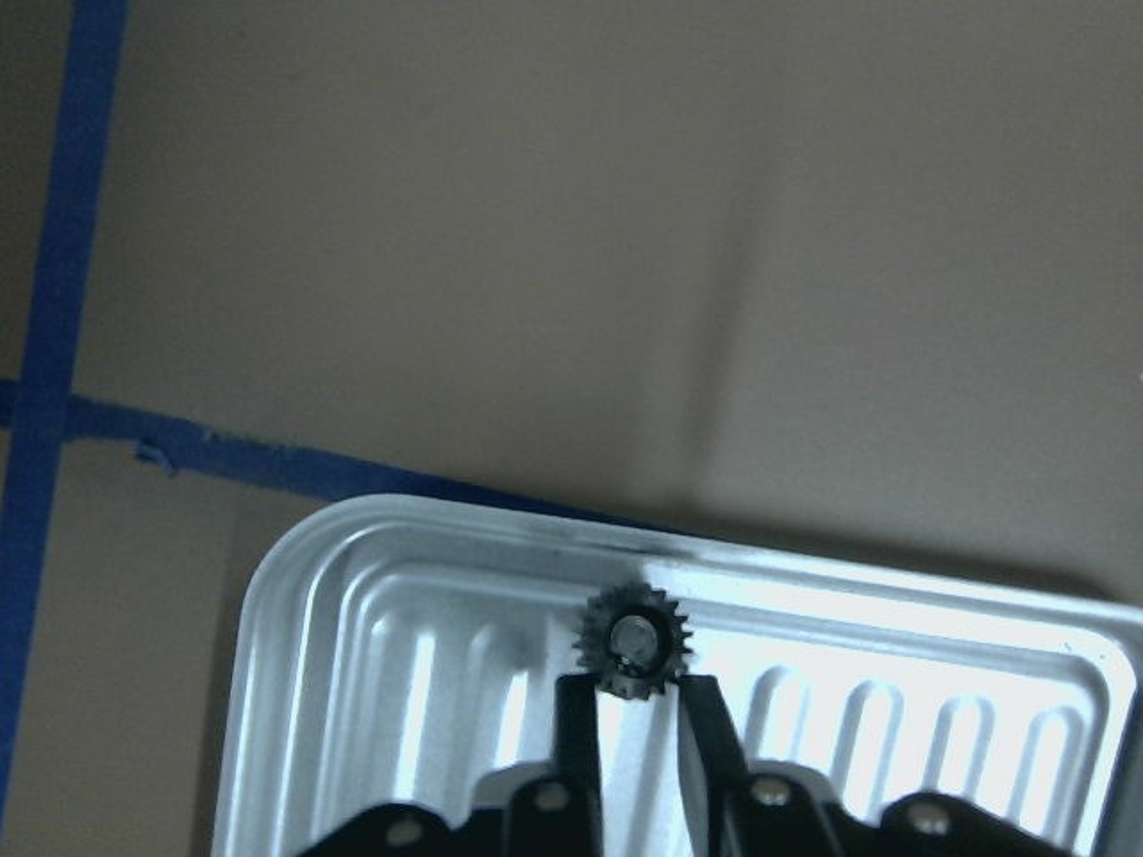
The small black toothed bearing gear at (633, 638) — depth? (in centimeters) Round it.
It's about 16 centimeters away.
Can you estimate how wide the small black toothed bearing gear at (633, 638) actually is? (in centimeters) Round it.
About 2 centimeters, judging by the image.
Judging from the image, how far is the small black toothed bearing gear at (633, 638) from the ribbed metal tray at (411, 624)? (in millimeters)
About 46 millimeters apart.
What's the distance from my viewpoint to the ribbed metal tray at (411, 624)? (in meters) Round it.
Approximately 0.17 meters.
